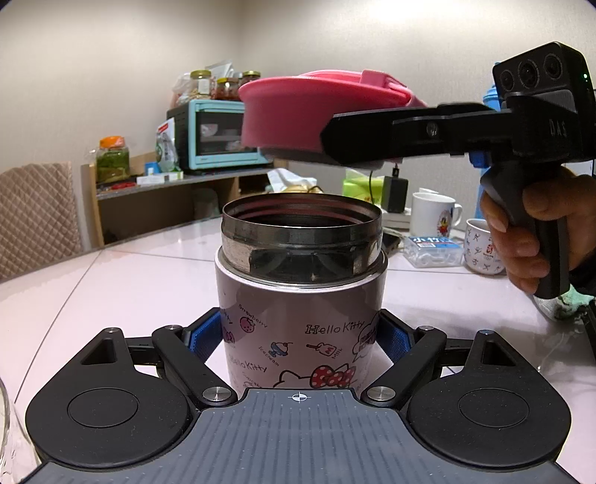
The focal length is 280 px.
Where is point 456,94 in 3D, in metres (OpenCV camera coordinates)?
(0.524, -0.502, 0.719)

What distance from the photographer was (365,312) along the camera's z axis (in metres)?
0.109

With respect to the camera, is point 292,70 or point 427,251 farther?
point 292,70

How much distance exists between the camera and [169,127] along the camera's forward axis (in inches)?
37.55

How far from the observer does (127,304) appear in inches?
10.26

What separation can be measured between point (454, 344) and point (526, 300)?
295mm

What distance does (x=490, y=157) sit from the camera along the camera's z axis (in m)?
0.079

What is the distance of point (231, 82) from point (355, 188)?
86.9 centimetres

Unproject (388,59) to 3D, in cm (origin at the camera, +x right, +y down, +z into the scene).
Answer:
(33.3, -69.1, 82.5)

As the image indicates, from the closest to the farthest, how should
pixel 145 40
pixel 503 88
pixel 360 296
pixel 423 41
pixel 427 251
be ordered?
pixel 360 296 → pixel 503 88 → pixel 427 251 → pixel 423 41 → pixel 145 40

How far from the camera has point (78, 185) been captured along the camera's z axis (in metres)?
0.851

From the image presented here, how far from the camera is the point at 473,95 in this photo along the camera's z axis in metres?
0.682

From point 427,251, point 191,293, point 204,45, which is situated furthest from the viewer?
point 204,45

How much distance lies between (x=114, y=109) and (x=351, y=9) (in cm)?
108.2

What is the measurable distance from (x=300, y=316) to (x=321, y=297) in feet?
0.036

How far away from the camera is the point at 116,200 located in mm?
928

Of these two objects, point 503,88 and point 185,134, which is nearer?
point 503,88

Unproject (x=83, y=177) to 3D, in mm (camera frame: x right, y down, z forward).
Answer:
(-832, -266, 819)

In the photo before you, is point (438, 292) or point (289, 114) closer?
point (289, 114)

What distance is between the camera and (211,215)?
114.6cm

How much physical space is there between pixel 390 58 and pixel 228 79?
67.9 cm

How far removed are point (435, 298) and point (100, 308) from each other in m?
0.379

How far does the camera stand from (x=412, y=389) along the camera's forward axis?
64mm
